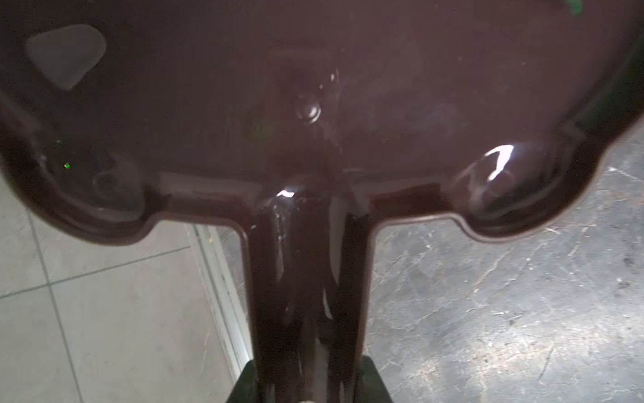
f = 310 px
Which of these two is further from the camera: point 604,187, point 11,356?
point 604,187
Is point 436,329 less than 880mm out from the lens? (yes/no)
yes
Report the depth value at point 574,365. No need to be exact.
around 340mm
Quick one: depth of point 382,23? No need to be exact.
around 68mm
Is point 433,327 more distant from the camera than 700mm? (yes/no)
no
